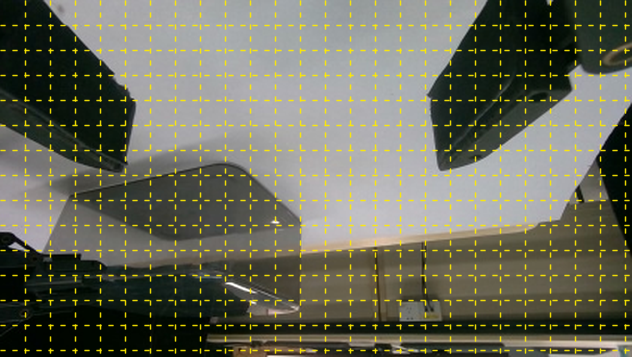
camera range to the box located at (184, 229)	265 millimeters
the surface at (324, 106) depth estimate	225 millimeters
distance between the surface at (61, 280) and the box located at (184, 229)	104 millimeters
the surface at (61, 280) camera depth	257 millimeters
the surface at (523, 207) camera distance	357 millimeters
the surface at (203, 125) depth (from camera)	245 millimeters
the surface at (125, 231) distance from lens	289 millimeters
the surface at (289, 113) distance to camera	233 millimeters
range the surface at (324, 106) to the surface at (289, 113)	26 millimeters
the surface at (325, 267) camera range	1651 millimeters
